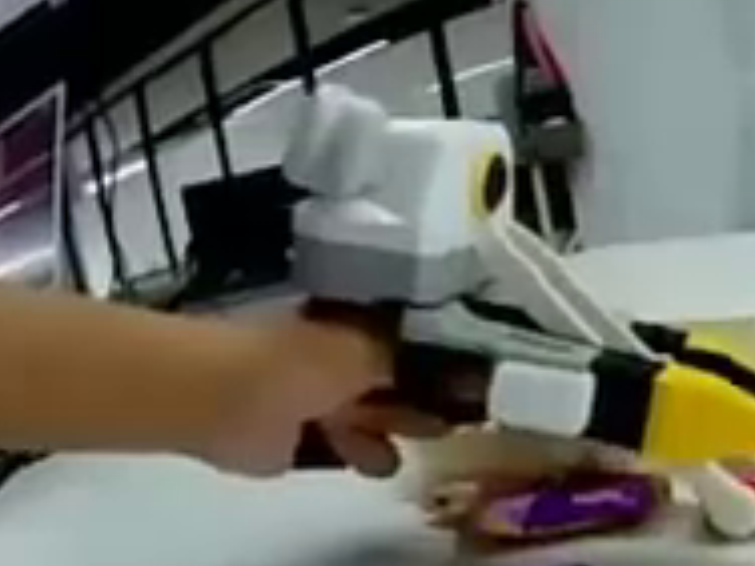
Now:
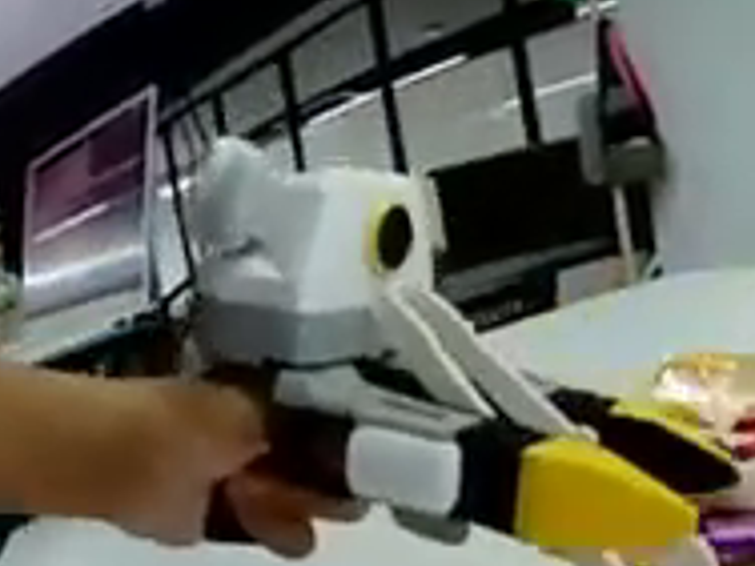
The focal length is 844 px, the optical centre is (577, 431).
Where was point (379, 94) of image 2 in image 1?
[302, 82]
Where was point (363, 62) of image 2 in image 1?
[284, 51]
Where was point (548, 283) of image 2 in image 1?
hidden
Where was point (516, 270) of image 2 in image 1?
hidden
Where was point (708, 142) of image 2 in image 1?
[625, 120]
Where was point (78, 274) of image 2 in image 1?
out of view
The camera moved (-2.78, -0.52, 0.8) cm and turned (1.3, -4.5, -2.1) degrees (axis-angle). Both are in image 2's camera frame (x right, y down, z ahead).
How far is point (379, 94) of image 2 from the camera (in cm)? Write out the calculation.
In image 1: (302, 82)
Lens distortion: too large to triangulate
Depth by eye: about 415.5 cm
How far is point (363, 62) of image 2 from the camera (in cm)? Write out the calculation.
In image 1: (284, 51)
Lens distortion: too large to triangulate
Depth by eye: about 415.3 cm
